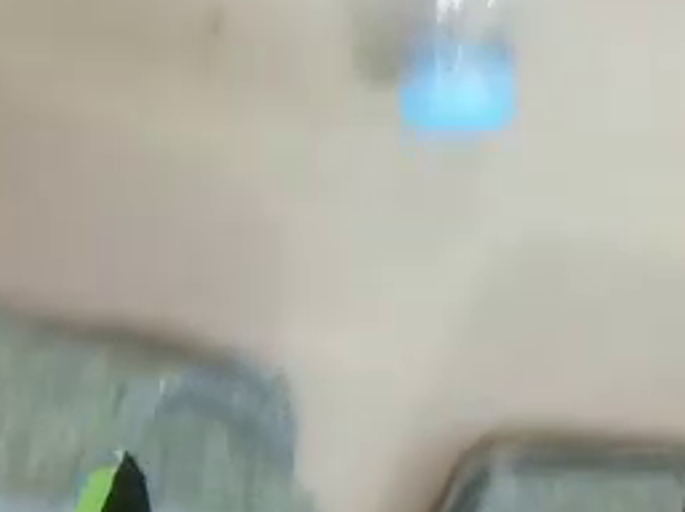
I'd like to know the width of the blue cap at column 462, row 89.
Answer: 2.9 cm
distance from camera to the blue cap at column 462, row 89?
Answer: 25.2 cm
